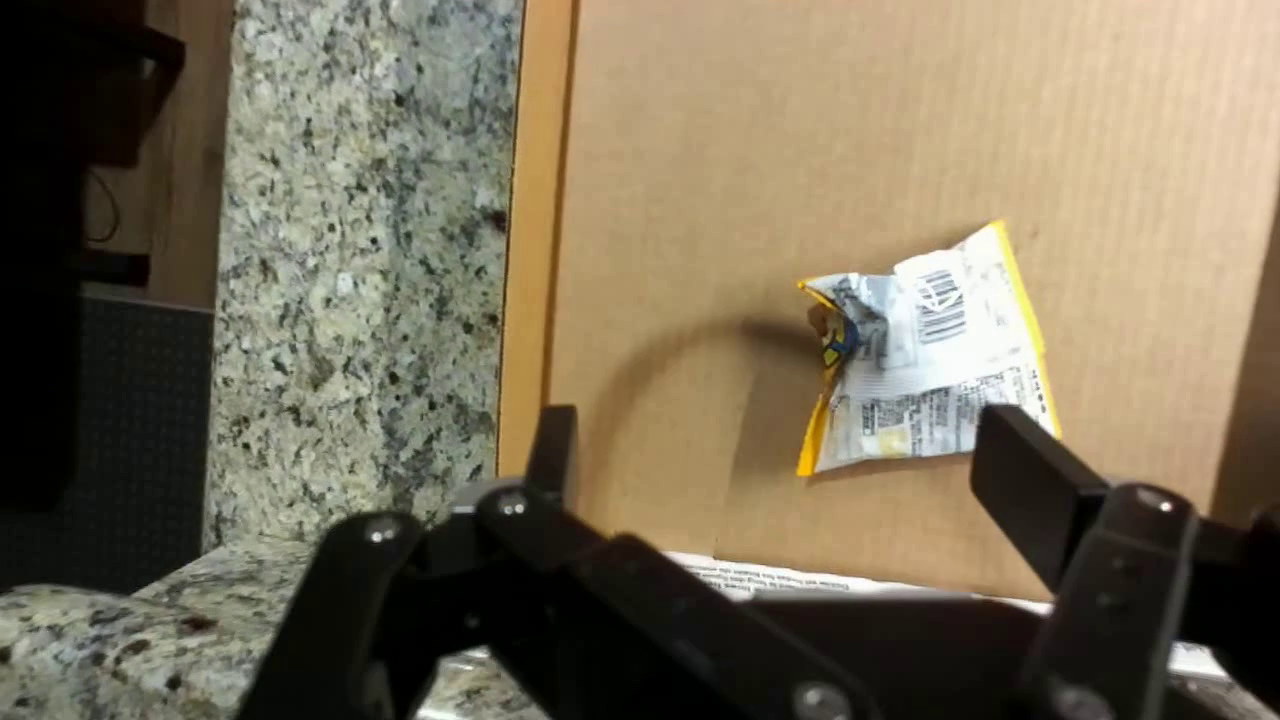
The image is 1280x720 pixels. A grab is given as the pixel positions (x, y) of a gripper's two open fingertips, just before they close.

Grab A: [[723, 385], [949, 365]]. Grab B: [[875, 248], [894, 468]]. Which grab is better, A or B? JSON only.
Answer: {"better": "B", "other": "finger_hits_object"}

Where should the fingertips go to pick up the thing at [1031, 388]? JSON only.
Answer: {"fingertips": [[888, 244], [895, 467]]}

